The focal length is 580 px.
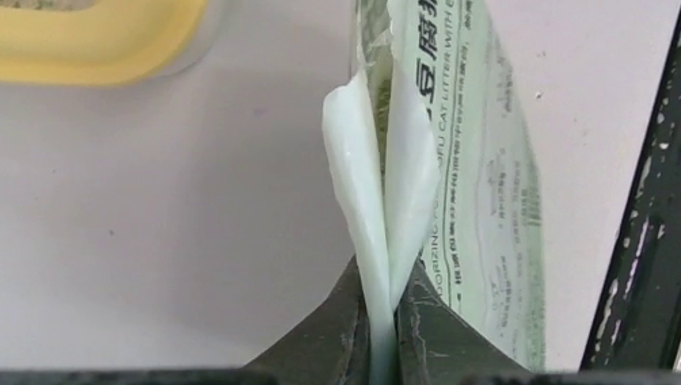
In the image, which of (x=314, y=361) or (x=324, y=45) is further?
(x=324, y=45)

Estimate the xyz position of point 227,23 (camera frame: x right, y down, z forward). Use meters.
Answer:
(-0.082, -0.123, 0.435)

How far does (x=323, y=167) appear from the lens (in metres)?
0.412

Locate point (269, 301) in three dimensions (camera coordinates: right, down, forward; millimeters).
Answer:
(-50, 78, 420)

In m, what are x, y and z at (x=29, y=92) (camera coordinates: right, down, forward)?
(-0.244, -0.078, 0.480)

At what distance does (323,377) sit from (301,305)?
13.55 inches

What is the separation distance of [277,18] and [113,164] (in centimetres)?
16.7

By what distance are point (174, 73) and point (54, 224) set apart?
0.151 m

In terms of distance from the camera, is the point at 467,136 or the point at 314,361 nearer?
the point at 314,361

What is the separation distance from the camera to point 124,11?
1.118ft

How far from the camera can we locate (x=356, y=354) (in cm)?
8.5

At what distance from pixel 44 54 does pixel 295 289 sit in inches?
8.33

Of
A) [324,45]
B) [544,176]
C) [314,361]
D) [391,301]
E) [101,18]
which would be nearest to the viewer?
[314,361]

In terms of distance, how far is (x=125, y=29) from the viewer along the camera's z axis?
34.2 cm

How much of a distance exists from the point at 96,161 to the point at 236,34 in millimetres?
146

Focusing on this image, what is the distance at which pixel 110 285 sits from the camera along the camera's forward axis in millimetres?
455

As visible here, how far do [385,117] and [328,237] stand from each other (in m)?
0.281

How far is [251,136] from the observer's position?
42.7 cm

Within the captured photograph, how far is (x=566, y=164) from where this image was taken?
0.367 m

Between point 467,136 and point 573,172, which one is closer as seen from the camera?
point 467,136

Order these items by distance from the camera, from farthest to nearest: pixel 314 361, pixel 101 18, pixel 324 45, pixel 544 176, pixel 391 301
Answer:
pixel 324 45, pixel 544 176, pixel 101 18, pixel 391 301, pixel 314 361

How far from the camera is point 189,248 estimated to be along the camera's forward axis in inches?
17.24

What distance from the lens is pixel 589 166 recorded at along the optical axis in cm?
36.2
